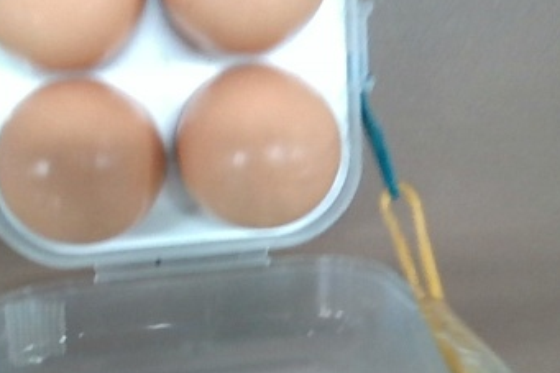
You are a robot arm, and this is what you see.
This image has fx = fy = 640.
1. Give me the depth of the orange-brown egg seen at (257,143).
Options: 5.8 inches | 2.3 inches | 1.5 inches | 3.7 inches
5.8 inches
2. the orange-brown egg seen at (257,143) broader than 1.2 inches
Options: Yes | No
Yes
